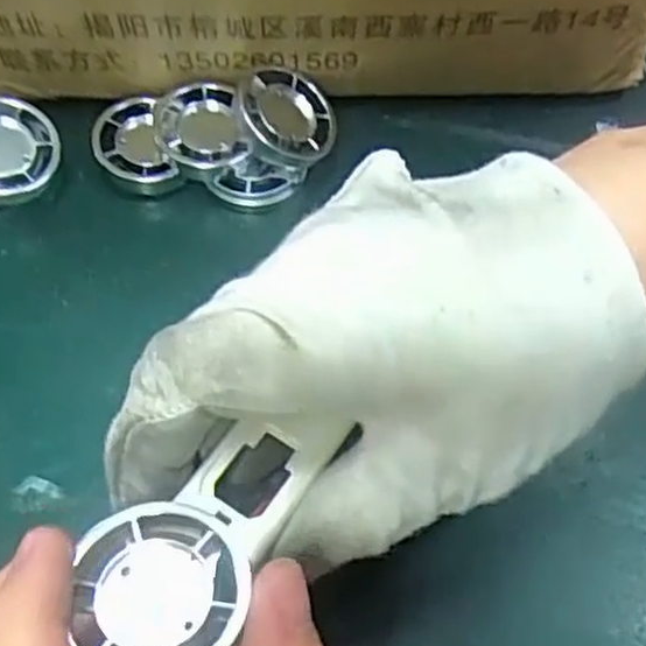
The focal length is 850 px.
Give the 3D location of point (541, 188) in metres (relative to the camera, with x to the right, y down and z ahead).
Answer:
(0.052, -0.032, 0.202)

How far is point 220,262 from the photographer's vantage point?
305 millimetres

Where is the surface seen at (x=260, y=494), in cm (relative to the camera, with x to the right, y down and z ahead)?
(-1.5, 4.0, 19.9)

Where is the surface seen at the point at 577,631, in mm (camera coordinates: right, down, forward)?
(74, 89, 242)

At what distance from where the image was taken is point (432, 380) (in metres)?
0.174

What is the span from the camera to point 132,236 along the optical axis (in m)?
0.311

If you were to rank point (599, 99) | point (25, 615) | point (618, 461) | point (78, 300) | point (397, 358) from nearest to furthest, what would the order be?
point (25, 615)
point (397, 358)
point (618, 461)
point (78, 300)
point (599, 99)

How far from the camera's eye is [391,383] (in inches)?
6.80

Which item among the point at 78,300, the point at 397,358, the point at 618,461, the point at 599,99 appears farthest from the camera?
the point at 599,99

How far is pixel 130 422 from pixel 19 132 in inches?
6.67

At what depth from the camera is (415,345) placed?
0.170 meters

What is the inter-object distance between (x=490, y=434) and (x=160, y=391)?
7.2cm

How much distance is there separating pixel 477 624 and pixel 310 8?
0.201m

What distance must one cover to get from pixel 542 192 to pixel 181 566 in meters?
0.117

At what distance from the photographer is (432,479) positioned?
18.9 centimetres

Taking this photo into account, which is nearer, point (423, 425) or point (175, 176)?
point (423, 425)

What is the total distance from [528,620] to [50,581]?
145 millimetres

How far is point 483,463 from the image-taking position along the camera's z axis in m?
0.190

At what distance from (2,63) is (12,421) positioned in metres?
0.131

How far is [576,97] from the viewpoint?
0.340 meters

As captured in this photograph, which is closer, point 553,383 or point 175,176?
point 553,383

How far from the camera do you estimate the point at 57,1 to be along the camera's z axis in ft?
0.936

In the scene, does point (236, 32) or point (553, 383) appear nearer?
point (553, 383)
